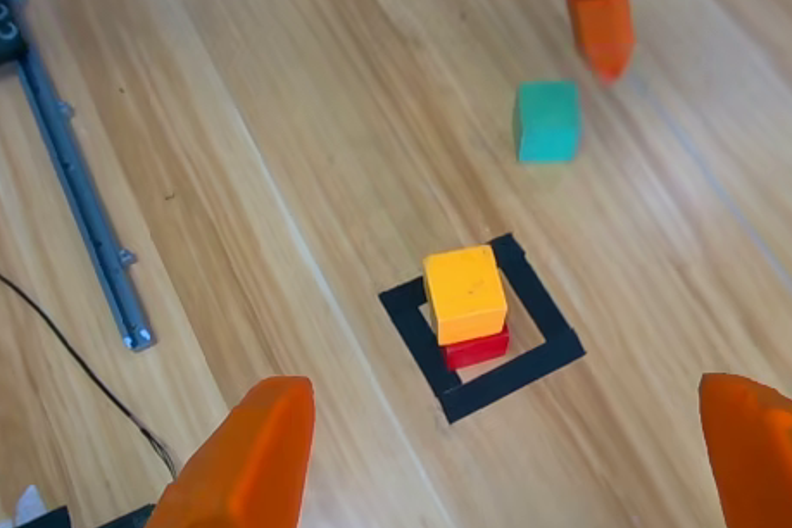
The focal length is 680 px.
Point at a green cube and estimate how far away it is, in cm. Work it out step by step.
Pixel: (547, 121)
Edge pixels: (546, 81), (546, 163)
Size in pixels = 163 - 81 = 82 px
Real size ≈ 5.5 cm
Depth = focal length · real size / size in pixels = 680 · 5.5 / 82 = 45.6 cm
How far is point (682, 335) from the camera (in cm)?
45.6
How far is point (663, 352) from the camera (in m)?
0.452
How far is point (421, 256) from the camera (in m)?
0.467
